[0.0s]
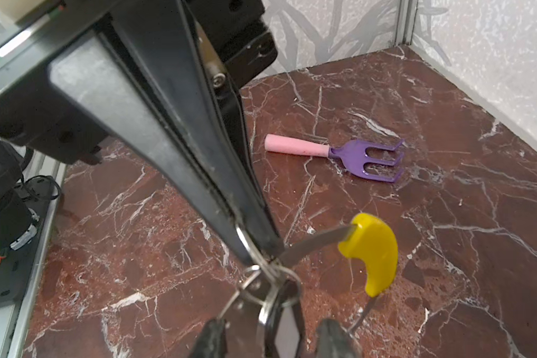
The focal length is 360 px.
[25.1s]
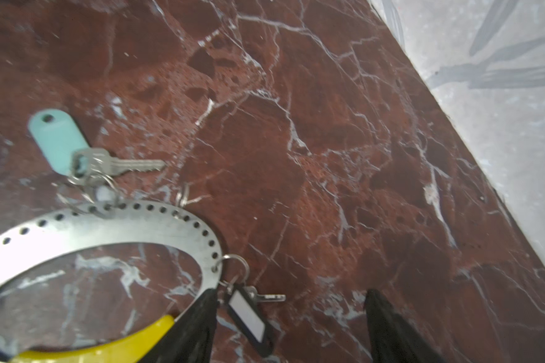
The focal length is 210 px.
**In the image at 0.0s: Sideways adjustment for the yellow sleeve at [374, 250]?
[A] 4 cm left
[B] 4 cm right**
B

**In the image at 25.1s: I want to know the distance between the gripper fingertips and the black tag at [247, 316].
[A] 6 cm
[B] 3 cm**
A

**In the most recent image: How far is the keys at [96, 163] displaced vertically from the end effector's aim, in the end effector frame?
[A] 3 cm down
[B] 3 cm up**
B

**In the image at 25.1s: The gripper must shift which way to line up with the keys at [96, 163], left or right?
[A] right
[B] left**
B

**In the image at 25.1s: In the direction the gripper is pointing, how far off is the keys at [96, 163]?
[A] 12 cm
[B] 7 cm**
B

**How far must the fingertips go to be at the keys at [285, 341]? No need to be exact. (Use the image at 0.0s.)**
1 cm

